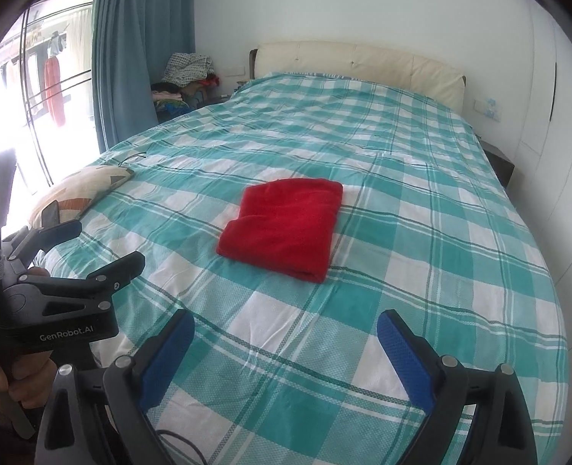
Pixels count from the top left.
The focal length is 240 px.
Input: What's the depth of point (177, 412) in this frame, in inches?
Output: 7.4 inches.
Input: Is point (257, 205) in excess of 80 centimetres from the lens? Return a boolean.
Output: False
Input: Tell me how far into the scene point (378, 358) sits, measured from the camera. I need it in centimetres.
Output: 24.6 centimetres.
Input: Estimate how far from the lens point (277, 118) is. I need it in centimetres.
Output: 107.9 centimetres.
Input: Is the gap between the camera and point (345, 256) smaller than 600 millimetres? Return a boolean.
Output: True
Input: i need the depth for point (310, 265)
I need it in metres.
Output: 0.350 metres.
